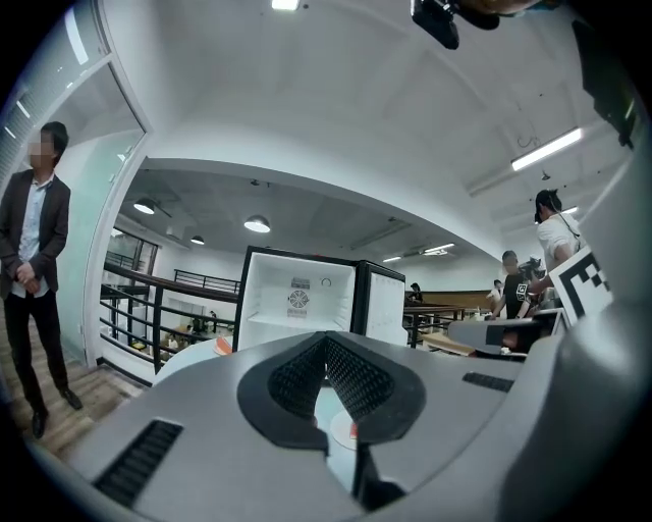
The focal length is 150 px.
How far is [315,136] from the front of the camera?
1.516 meters

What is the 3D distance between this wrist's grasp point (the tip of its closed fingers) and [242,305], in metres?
0.461

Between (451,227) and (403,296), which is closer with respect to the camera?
(403,296)

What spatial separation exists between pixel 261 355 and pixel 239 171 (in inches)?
66.03

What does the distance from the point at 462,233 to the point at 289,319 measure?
2931 millimetres

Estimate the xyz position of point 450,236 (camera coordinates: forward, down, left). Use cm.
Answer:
(205.6, -33.5, -204.7)

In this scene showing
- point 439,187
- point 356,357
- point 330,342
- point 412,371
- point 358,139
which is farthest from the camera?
point 439,187

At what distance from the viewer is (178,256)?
4.243 meters

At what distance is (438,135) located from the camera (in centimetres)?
179.1

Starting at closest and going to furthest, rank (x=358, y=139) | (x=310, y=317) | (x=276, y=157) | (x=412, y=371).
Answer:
(x=412, y=371) → (x=310, y=317) → (x=276, y=157) → (x=358, y=139)

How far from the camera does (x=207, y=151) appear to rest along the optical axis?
3.679ft

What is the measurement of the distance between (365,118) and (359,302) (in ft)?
8.711

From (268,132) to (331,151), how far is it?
2.404 ft

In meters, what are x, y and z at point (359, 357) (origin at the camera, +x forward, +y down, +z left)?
(0.074, 0.055, -0.020)

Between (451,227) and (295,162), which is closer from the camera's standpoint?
(295,162)

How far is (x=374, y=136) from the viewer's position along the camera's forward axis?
1.801 metres

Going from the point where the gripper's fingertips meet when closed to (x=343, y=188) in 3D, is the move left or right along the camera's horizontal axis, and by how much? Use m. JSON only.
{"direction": "right", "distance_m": 0.199}

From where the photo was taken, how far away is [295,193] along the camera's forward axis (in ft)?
10.437

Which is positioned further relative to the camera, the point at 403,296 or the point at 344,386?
the point at 403,296

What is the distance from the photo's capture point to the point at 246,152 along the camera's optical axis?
124.0 cm

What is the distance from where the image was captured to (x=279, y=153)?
1.341 metres

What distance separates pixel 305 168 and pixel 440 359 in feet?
5.335

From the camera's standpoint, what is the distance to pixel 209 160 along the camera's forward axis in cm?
111.3

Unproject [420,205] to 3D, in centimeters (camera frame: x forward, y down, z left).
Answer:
(180.0, -68.4, -128.9)

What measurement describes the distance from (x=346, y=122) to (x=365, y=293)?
229.9cm

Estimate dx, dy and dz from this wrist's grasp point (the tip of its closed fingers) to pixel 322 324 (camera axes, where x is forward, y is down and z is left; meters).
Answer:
(0.499, 0.228, 0.011)

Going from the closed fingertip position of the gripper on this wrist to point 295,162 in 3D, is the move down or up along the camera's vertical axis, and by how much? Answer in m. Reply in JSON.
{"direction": "up", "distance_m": 0.979}
